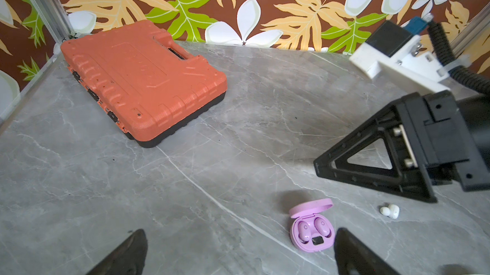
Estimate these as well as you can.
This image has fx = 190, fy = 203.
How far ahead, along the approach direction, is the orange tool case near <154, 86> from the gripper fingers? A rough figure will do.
0.26 m
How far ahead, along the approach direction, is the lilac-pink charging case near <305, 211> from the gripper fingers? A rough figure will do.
0.12 m
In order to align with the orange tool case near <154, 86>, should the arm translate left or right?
left
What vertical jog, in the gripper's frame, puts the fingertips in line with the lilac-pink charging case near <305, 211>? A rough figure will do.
down 0.11 m
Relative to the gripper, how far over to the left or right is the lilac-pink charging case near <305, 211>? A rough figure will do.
right 0.09 m
